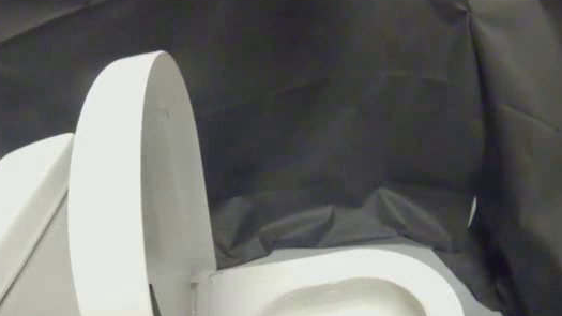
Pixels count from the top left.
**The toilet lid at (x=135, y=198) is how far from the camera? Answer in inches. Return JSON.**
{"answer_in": 4.7}

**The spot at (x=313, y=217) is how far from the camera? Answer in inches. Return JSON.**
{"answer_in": 46.6}

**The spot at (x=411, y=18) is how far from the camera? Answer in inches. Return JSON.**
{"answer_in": 34.2}

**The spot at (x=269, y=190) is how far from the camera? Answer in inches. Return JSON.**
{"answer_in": 43.9}

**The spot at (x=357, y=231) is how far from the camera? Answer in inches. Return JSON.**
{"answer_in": 47.3}

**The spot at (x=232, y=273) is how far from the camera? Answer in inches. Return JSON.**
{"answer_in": 19.8}

